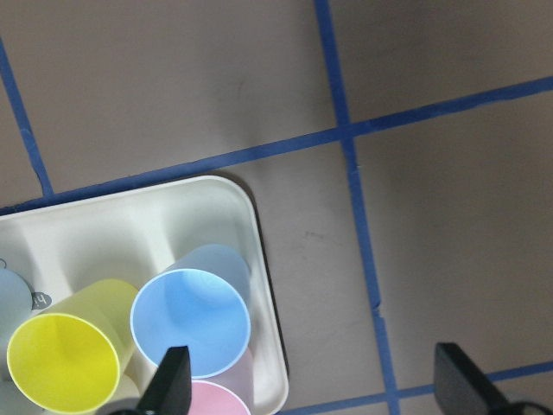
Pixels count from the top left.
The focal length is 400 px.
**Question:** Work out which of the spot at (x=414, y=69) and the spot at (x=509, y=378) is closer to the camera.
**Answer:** spot at (x=414, y=69)

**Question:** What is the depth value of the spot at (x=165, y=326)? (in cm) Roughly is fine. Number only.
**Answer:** 29

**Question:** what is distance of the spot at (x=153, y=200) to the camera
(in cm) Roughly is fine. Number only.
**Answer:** 31

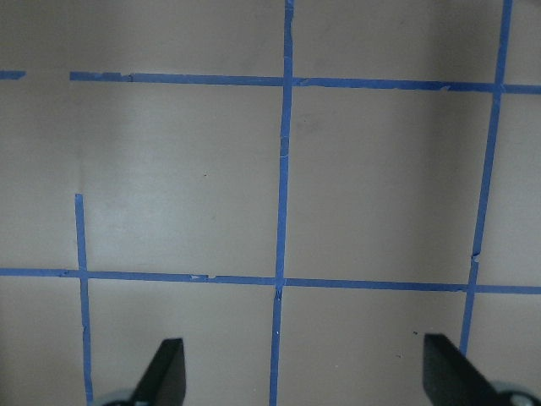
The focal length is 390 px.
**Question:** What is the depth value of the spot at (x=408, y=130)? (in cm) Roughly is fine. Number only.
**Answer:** 45

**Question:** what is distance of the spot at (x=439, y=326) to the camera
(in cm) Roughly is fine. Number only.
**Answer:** 50

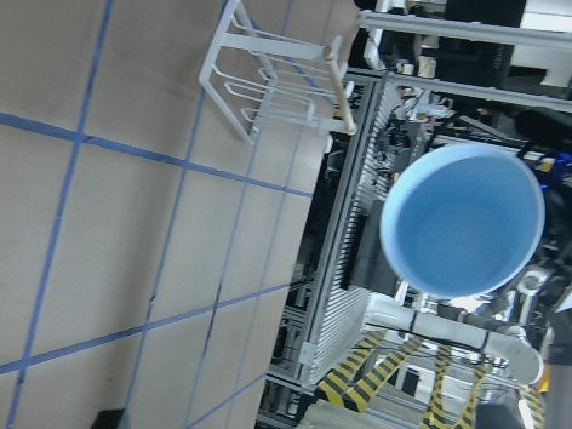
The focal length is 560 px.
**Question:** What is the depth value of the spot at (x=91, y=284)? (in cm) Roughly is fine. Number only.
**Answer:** 65

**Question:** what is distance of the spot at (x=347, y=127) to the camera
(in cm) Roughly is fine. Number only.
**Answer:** 92

